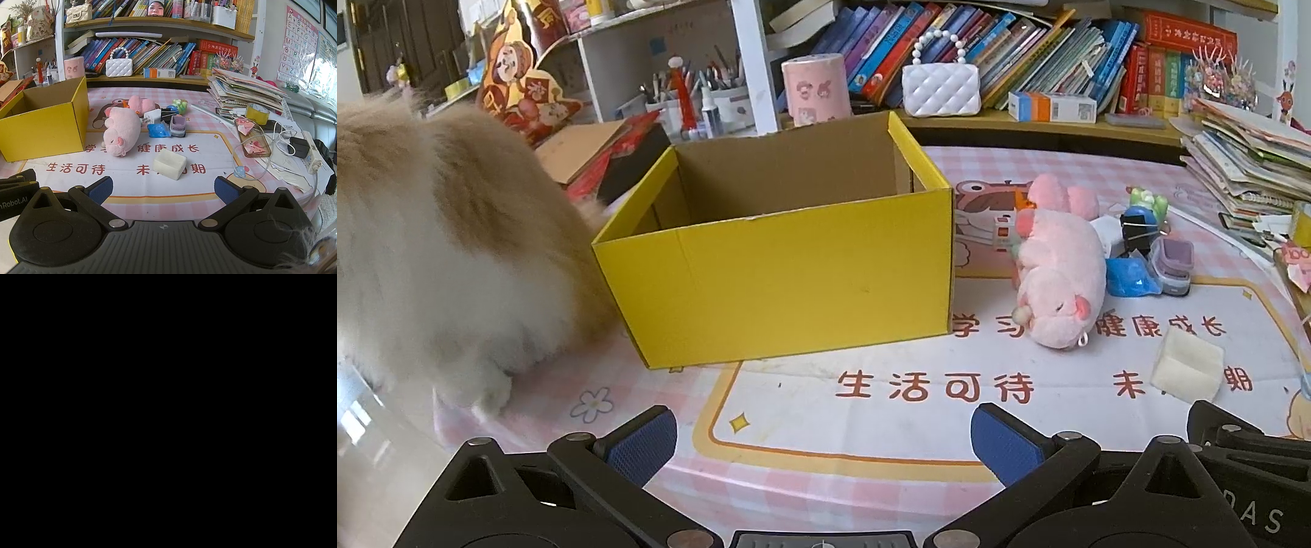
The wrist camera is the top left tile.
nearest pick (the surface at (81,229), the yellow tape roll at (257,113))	the surface at (81,229)
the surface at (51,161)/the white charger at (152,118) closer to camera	the surface at (51,161)
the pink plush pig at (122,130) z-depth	11.8 inches
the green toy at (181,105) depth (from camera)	18.5 inches
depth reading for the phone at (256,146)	14.3 inches
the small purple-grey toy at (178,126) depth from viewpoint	14.5 inches
